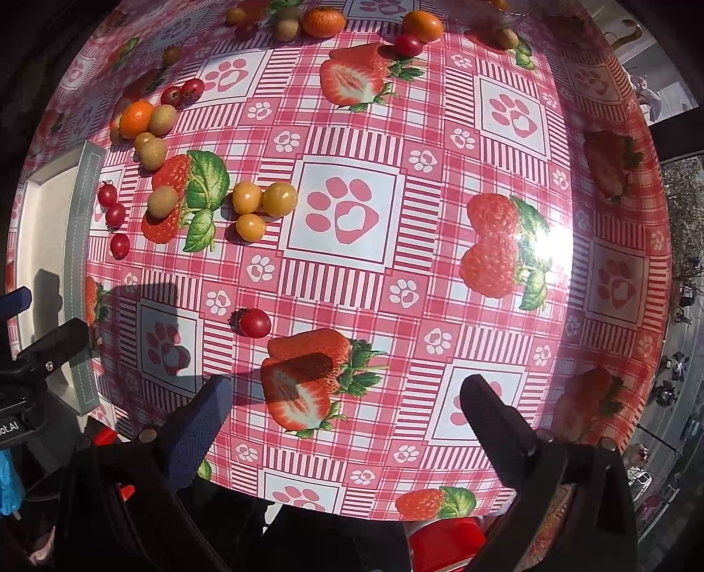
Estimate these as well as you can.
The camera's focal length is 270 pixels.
(1) Taking depth into account, what's the distance between the point at 246,453 and the table at 440,273? In m, please. Tell me briefly.
Solution: Approximately 0.251 m.
(2) how far away is the table at 440,273 from the camera in this shot
In m, please. Tell me briefly.
Solution: 0.209 m, roughly.
(3) Tell me the distance from the viewpoint to the point at 362,307. In m, please. Tell me briefly.
Solution: It's roughly 0.213 m from the lens.
(4) What's the distance from my viewpoint to the point at 373,82? In m, please. Tell me briefly.
Solution: The point at 373,82 sits about 0.192 m away.
(5) Now find how far the point at 362,307 is from the point at 383,497. In m, please. Tell me briefly.
Solution: The distance is about 0.207 m.
(6) distance from camera to the point at 190,179? In m, please. Tell me briefly.
Solution: I'd say 0.207 m.
